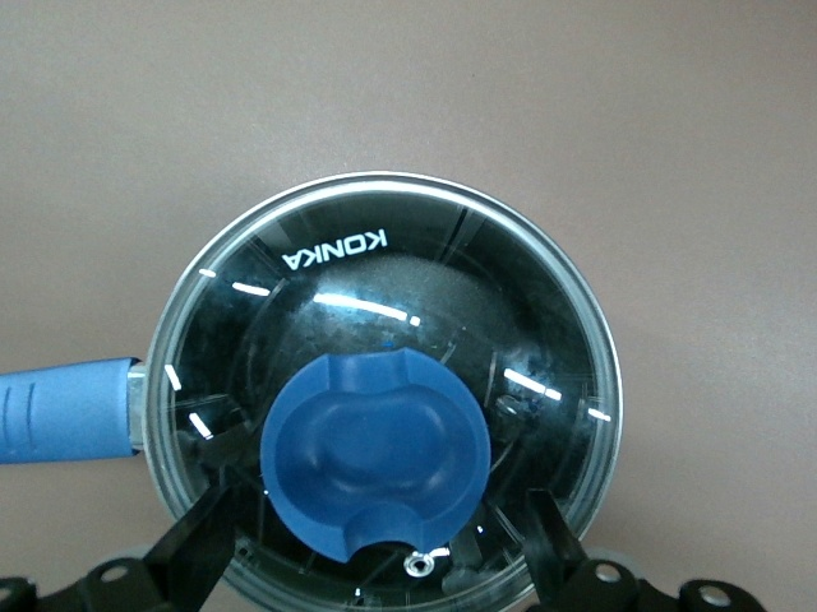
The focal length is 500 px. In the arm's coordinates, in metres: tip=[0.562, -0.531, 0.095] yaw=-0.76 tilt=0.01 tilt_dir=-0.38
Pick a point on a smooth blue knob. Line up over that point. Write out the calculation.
Smooth blue knob: at (375, 446)
Going straight down, the gripper lands at: (381, 498)
Gap right in the picture: about 0.001 m
Gap up in the picture: about 0.025 m
Picture right, in the arm's axes = (cos(yaw), sin(yaw)) = (cos(-0.76), sin(-0.76)) = (0.725, -0.689)
Picture up, in the arm's axes = (-sin(yaw), cos(yaw)) = (0.689, 0.725)
Move = gap right * picture right + gap up * picture up = 0.001 * (0.725, -0.689) + 0.025 * (0.689, 0.725) = (0.018, 0.017) m
Target = tip + move = (0.562, -0.531) + (0.018, 0.017) = (0.580, -0.514) m
Length of the move = sqrt(0.018^2 + 0.017^2) = 0.025 m
Lined up before moving (within 0.02 m)? 0.025 >= 0.02, so no
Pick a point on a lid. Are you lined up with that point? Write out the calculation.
Lid: at (381, 267)
Going straight down, the gripper lands at: (381, 498)
Gap right in the picture: about 0.001 m
Gap up in the picture: about 0.077 m
Picture right, in the arm's axes = (cos(yaw), sin(yaw)) = (cos(-0.76), sin(-0.76)) = (0.725, -0.689)
Picture up, in the arm's axes = (-sin(yaw), cos(yaw)) = (0.689, 0.725)
Move = gap right * picture right + gap up * picture up = 0.001 * (0.725, -0.689) + 0.077 * (0.689, 0.725) = (0.054, 0.055) m
Target = tip + move = (0.562, -0.531) + (0.054, 0.055) = (0.616, -0.476) m
Length of the move = sqrt(0.054^2 + 0.055^2) = 0.077 m
Lined up (within 0.02 m)? 0.077 >= 0.02, so no
